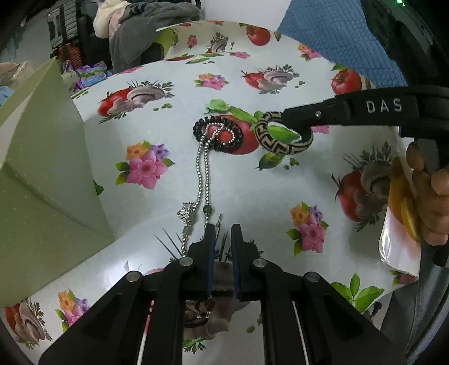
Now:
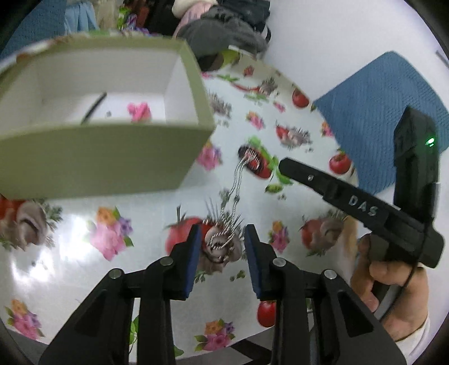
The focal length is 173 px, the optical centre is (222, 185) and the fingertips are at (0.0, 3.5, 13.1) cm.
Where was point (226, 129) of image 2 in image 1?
[169, 111]
